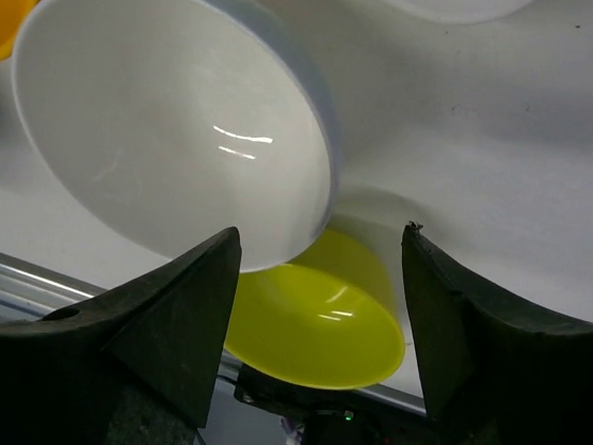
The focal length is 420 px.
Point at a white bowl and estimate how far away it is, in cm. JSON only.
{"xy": [172, 104], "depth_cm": 20.3}
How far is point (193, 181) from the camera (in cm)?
20.3
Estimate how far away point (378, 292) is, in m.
0.20
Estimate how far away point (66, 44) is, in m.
0.14
